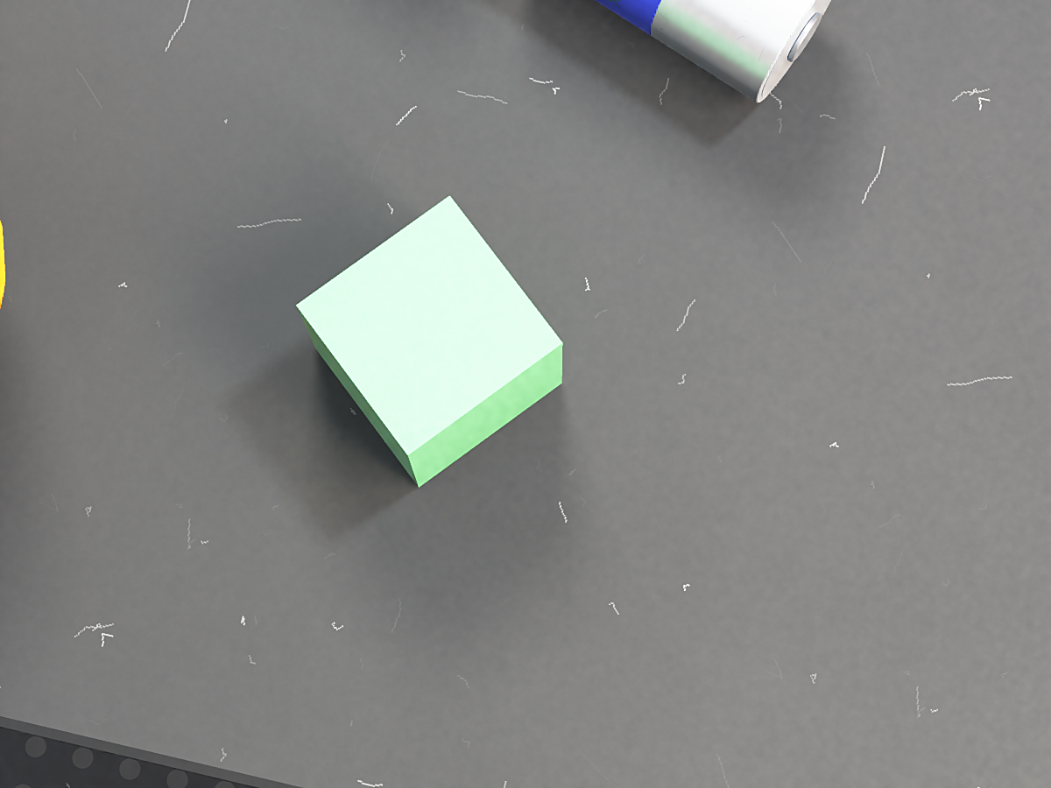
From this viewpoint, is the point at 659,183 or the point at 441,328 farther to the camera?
the point at 659,183

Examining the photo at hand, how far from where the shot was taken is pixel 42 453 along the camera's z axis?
19.16 inches

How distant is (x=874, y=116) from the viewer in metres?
0.500

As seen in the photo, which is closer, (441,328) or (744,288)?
(441,328)

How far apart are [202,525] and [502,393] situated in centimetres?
7.3

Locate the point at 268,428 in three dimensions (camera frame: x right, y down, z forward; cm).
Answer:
(-5.3, 0.7, 48.7)

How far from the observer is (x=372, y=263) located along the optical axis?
1.496 ft

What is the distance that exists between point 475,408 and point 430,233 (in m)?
0.036

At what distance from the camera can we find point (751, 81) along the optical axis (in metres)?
0.479

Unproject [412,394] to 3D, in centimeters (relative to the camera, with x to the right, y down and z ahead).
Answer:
(-2.2, 0.0, 45.1)

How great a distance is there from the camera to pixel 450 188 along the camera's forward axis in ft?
1.632

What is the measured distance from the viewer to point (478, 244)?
0.457 meters

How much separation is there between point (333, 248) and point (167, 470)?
0.190 feet

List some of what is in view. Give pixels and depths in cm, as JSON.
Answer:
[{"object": "cube", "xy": [433, 341], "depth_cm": 45.3}]

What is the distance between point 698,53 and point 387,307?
0.086m

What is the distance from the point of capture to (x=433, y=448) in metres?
0.459

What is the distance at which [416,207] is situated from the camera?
497 mm
